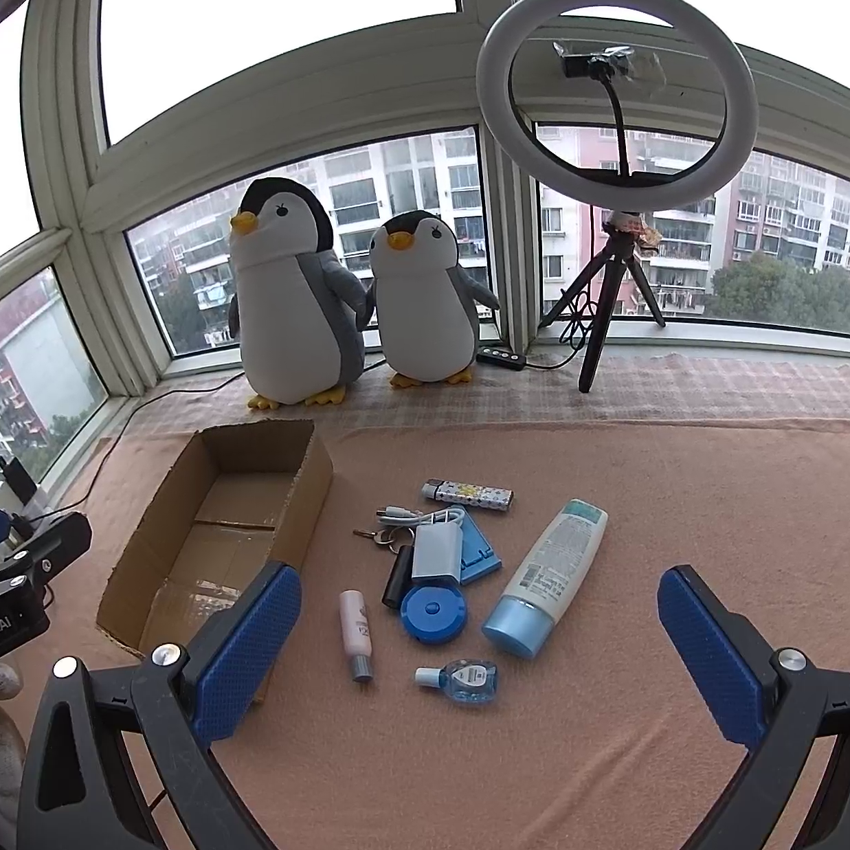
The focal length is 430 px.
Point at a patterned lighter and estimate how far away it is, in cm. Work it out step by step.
Location: (468, 495)
Endpoints: (422, 488), (511, 501)
Apparent span = √((511 - 422)² + (501 - 488)²) = 90 px
Real span ≈ 8.3 cm
Depth = focal length × real span / apparent span = 430 × 8.3 / 90 = 39.7 cm
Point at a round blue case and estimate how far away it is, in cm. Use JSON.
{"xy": [432, 610], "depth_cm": 29.2}
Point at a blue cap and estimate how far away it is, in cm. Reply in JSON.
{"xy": [519, 627], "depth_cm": 26.0}
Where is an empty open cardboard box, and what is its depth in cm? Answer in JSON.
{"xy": [311, 474], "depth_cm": 36.4}
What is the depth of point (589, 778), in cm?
19.8
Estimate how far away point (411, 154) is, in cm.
44.7
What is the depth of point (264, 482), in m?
0.416
